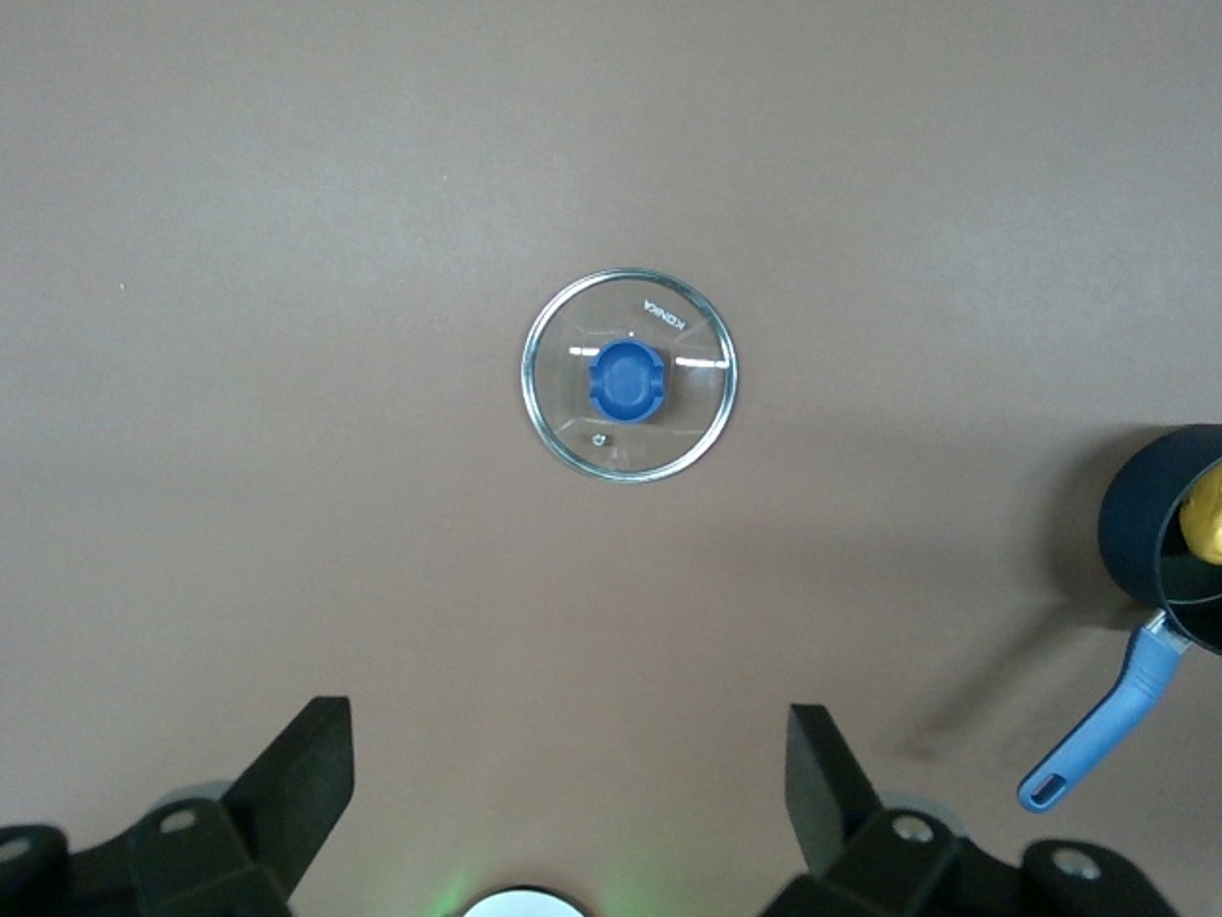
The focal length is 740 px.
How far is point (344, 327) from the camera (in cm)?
60.5
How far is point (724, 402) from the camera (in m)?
0.600
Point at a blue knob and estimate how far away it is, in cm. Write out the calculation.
Location: (625, 371)
Opposite edges: (628, 339), (628, 423)
Span in the image = 423 - 339 = 84 px
Real span ≈ 6.0 cm
Distance from the camera = focal length * real span / span in the image = 740 * 6.0 / 84 = 52.9 cm
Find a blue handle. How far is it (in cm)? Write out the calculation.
Location: (1156, 648)
Opposite edges: (1036, 813), (1174, 628)
Span in the image = sqrt((1174 - 1036)^2 + (813 - 628)^2) = 231 px
Real span ≈ 17.2 cm
Distance from the camera = focal length * real span / span in the image = 740 * 17.2 / 231 = 55.1 cm
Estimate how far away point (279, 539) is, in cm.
64.4
